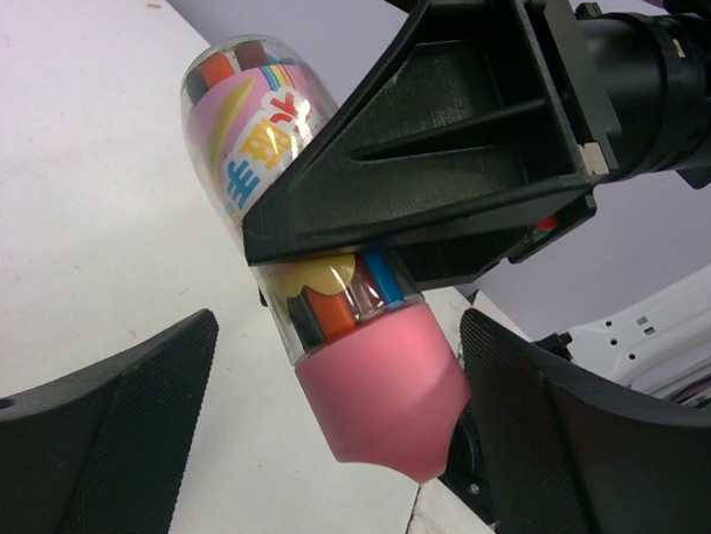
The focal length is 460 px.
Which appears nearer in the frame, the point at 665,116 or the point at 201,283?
the point at 665,116

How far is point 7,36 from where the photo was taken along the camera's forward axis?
44.3cm

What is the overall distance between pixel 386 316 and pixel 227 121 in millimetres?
70

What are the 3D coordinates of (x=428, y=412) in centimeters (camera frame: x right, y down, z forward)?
(1.7, 3.4, 10.5)

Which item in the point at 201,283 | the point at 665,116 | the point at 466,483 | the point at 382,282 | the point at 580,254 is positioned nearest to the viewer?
the point at 382,282

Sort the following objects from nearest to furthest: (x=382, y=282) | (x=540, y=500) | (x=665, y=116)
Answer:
(x=540, y=500) → (x=382, y=282) → (x=665, y=116)

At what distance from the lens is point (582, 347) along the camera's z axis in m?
0.415

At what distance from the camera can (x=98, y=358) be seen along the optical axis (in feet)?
1.002

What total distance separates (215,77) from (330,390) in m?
0.094

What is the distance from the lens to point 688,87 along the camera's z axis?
14.1 cm

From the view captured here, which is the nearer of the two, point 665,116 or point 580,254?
point 665,116

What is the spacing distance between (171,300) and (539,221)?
0.317m

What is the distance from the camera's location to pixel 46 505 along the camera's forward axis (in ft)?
0.227

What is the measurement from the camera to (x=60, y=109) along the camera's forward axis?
1.399 ft

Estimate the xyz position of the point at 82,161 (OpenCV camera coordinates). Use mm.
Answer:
(-244, -95, 405)

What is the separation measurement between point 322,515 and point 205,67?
0.316 m

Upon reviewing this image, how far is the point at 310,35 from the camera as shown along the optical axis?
2.308ft

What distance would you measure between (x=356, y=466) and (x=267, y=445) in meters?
0.085

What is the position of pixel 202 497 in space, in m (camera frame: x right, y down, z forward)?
(-0.098, 0.148, 0.291)

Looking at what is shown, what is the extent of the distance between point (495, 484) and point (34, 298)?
1.033 feet

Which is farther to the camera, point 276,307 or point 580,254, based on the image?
point 580,254

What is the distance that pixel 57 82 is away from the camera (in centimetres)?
44.6

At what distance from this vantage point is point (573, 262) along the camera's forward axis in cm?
68.8
